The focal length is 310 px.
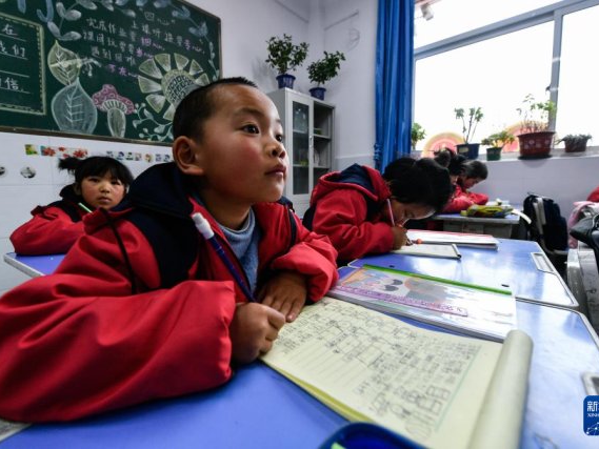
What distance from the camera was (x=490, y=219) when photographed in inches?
75.9

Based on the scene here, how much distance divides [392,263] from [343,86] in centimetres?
307

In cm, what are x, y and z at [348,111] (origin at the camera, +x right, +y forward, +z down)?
(57, 350, -128)

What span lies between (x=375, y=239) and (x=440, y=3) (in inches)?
136

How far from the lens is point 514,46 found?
3022mm

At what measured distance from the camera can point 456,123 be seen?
3234 mm

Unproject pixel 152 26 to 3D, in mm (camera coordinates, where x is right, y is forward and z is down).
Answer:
(-1026, 2149, -1380)

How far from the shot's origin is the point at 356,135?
3488 mm

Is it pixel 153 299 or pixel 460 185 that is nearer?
pixel 153 299

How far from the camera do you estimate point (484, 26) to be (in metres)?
3.09

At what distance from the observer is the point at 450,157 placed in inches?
96.5

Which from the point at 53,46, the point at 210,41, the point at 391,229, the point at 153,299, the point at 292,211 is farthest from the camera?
the point at 210,41

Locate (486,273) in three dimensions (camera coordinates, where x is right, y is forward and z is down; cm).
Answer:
(51, 83, 13)

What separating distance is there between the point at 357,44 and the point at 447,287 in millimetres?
3452

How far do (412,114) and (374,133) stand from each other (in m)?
0.42

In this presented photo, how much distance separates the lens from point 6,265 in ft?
5.51

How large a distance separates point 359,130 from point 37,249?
3056mm

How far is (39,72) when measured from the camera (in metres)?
1.68

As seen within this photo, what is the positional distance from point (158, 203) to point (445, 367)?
474 millimetres

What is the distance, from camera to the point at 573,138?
104 inches

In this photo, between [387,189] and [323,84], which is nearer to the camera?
[387,189]

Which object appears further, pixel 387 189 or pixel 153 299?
pixel 387 189

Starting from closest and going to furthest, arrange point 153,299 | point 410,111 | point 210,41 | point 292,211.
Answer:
point 153,299
point 292,211
point 210,41
point 410,111
